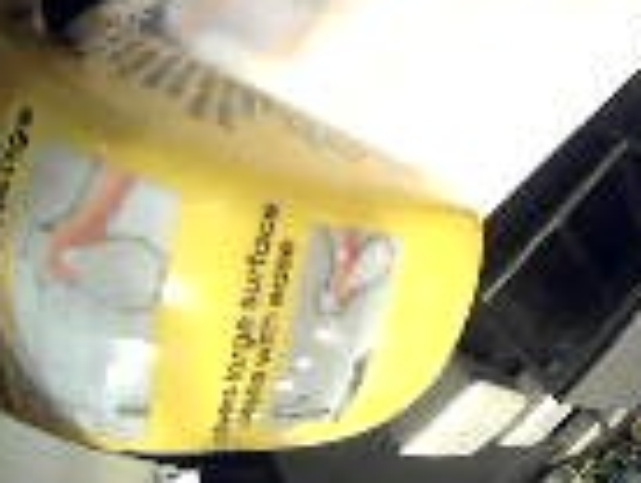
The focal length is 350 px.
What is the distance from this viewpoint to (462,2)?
25.7 centimetres

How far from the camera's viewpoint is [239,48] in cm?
26.1

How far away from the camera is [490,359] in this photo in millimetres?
1773

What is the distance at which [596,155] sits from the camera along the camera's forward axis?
1.185 m

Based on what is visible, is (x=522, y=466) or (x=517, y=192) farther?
(x=522, y=466)

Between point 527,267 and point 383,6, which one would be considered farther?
point 527,267

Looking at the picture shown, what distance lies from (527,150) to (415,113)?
0.156 meters

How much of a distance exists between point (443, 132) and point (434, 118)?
0.019 meters

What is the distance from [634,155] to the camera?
1203 millimetres

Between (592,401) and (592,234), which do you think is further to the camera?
(592,234)

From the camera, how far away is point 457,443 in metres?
1.551

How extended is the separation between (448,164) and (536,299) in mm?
1595

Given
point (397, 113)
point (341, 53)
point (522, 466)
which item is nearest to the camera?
point (341, 53)

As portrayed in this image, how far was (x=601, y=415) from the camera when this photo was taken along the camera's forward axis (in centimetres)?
255.7

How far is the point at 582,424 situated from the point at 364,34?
4.007 metres

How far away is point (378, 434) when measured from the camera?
1.773 meters

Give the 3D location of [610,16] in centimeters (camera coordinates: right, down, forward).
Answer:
(30.7, -27.9, 26.6)

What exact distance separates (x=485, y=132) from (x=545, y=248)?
53.55 inches

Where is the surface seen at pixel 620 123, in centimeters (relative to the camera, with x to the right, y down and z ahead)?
(126.6, -54.9, 110.9)

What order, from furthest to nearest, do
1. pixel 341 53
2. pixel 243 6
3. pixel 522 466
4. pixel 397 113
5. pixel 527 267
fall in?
pixel 522 466, pixel 527 267, pixel 397 113, pixel 341 53, pixel 243 6

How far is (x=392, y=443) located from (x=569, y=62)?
6.772ft

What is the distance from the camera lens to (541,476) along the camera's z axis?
11.005 feet

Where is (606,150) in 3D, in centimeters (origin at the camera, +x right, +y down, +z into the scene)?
(122.4, -41.7, 117.4)
